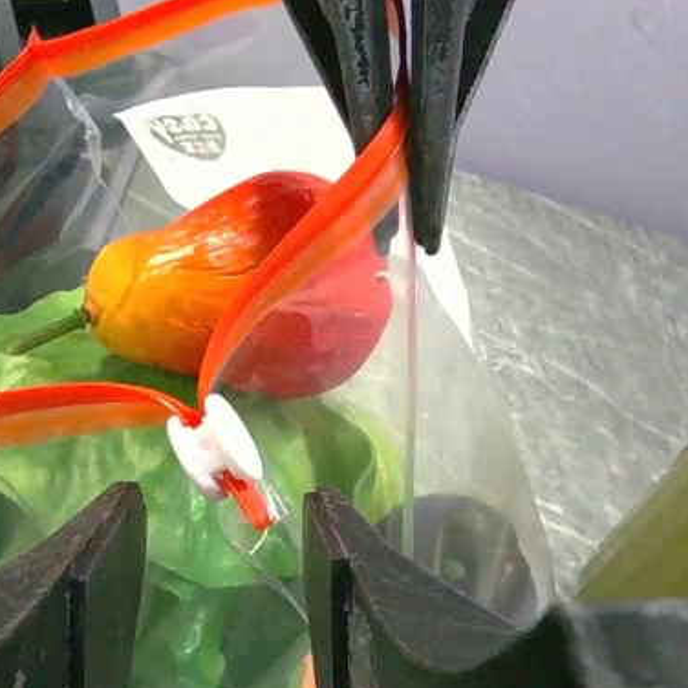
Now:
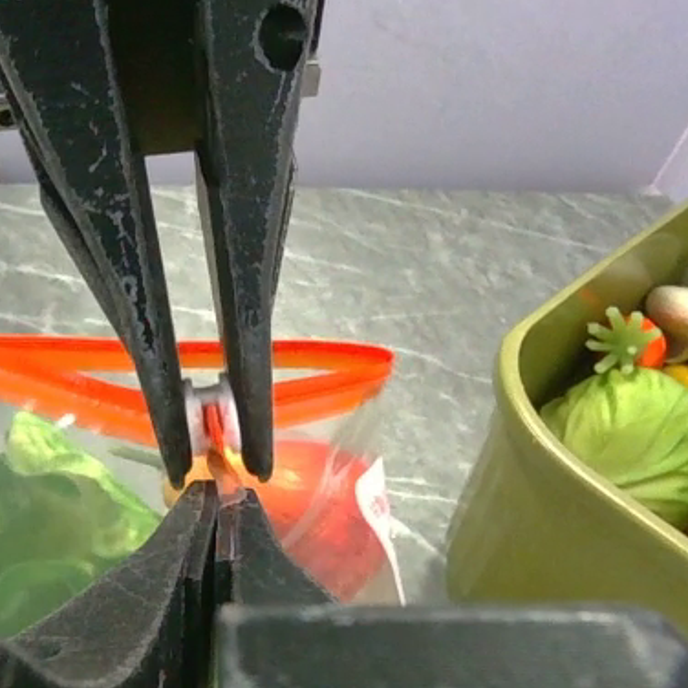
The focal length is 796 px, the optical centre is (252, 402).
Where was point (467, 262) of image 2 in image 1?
[655, 305]
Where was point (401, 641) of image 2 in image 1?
on the gripper
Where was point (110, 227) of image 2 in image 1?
moved
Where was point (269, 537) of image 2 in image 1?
on the gripper
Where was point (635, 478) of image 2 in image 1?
out of view
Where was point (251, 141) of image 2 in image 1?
moved
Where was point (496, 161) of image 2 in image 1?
out of view
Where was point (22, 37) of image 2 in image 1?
moved
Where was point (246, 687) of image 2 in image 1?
on the gripper
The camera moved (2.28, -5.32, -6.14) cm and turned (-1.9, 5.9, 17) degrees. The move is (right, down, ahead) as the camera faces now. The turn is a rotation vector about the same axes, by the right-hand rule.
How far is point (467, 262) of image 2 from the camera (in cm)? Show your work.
In image 1: (655, 305)
Lens distortion: small
With the camera's turn undone = (655, 305) rotated by (1.9, -5.9, -17) degrees = (513, 185)
Disparity in y = 185 - 262 = -77 px
Pixels from centre = 185 - 402 = -217 px
Depth = (focal length × move down - pixels from centre × move ahead) / disparity = (796 × (-5.32) - (-217) × (-6.14)) / (-77) = (-4234.72 - 1332.38) / (-77) = -5567.1 / (-77) = 72.3 cm
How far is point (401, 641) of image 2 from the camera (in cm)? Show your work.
In image 1: it moves with the camera, so can't triangulate
Depth ≈ 3.4 cm
